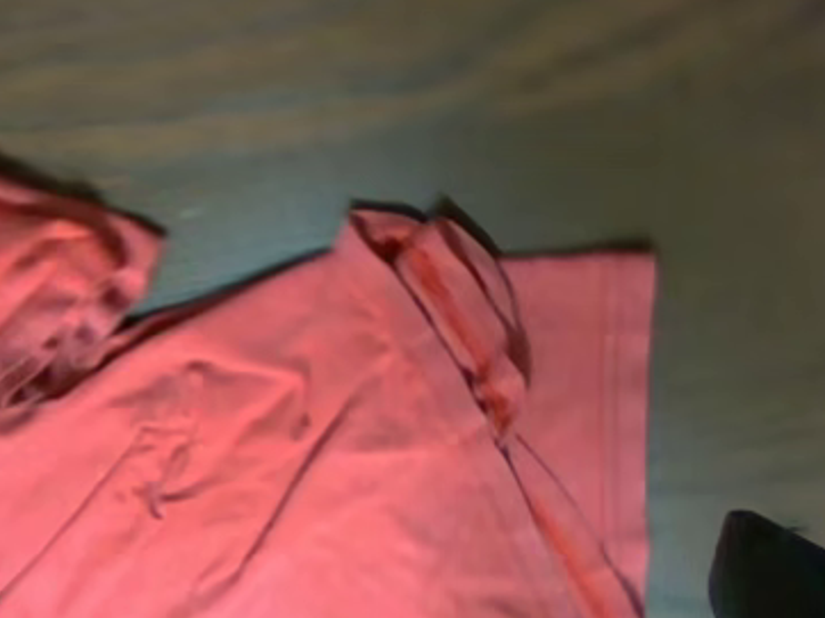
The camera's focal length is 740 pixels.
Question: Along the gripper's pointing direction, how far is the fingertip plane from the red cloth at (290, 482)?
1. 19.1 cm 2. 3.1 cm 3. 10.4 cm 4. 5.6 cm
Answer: 1

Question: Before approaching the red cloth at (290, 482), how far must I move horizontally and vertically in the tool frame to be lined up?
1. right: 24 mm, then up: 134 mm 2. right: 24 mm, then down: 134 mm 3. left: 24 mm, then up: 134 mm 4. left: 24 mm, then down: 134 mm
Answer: 4

